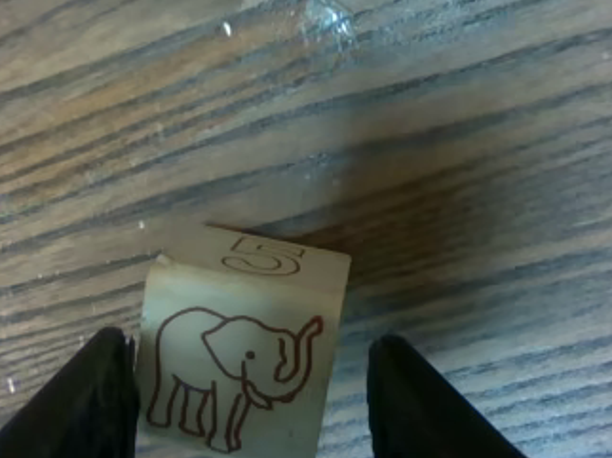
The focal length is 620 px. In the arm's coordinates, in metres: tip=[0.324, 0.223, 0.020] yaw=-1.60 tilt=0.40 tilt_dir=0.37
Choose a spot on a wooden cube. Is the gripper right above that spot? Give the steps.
Wooden cube: at (244, 291)
Spot straight below the gripper: (265, 363)
Error right in the image ≈ -0.002 m
Error up in the image ≈ 0.013 m
Image right, in the arm's axes = (cos(yaw), sin(yaw)) = (cos(-1.60), sin(-1.60)) = (-0.029, -1.000)
Image up, in the arm's axes = (-sin(yaw), cos(yaw)) = (1.000, -0.029)
Move = error right × image right + error up × image up = -0.002 × (-0.029, -1.000) + 0.013 × (1.000, -0.029) = (0.013, 0.002) m
Goal = tip + move = (0.324, 0.223) + (0.013, 0.002) = (0.337, 0.225) m
Distance to move = √(0.013² + 0.002²) = 0.013 m
Lined up (within 0.02 m)? 0.013 < 0.02, so yes
